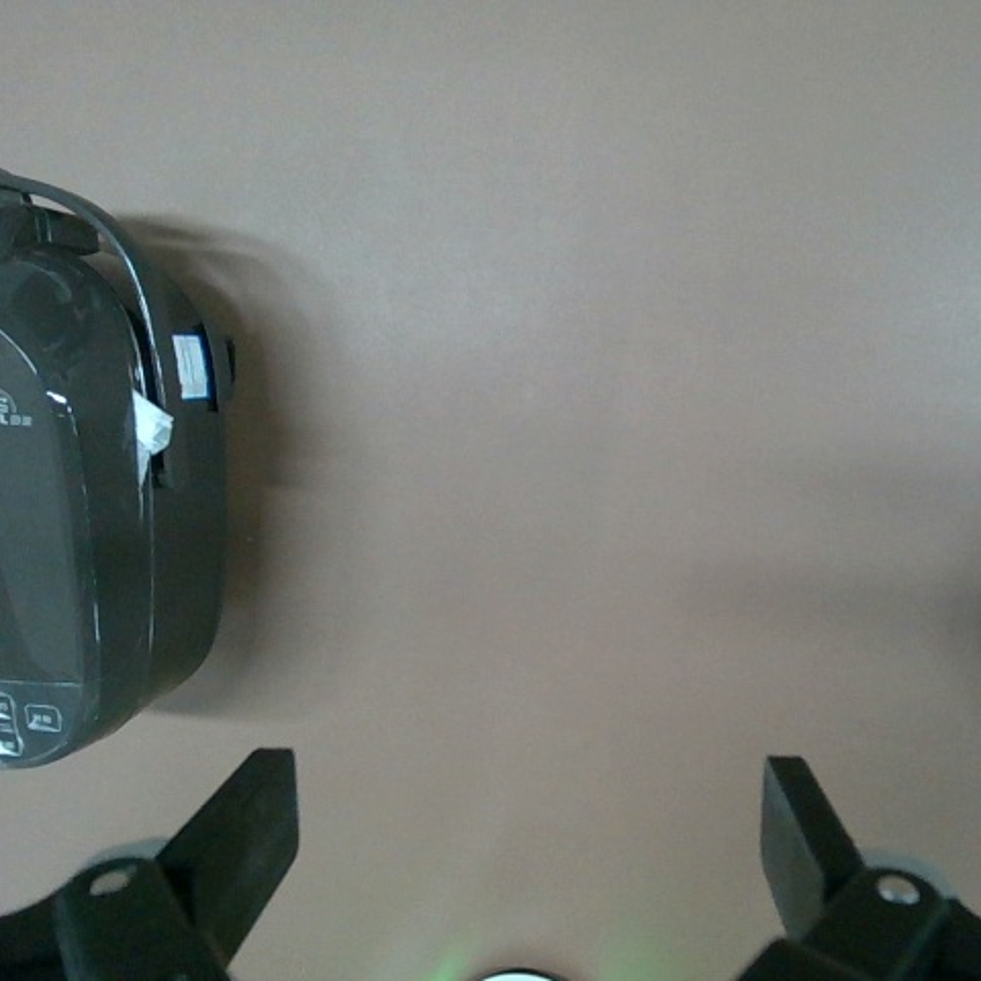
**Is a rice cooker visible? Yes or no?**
yes

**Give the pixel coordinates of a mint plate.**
I can't spot any mint plate.

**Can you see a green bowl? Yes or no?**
no

